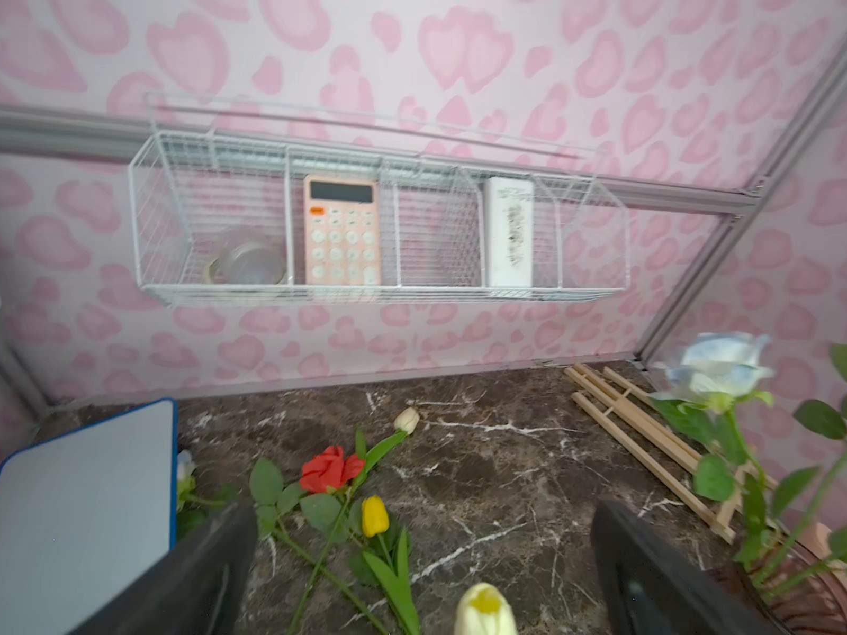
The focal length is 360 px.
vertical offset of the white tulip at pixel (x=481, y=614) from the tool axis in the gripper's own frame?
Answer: 5.0 inches down
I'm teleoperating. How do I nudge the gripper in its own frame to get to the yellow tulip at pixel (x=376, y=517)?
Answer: 2.4 inches left / 13.4 inches down / 9.5 inches forward
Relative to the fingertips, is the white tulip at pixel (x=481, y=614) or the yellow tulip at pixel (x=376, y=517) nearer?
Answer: The white tulip
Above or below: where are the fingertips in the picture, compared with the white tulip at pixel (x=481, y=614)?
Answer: Above
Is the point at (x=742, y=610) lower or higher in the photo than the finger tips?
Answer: Lower
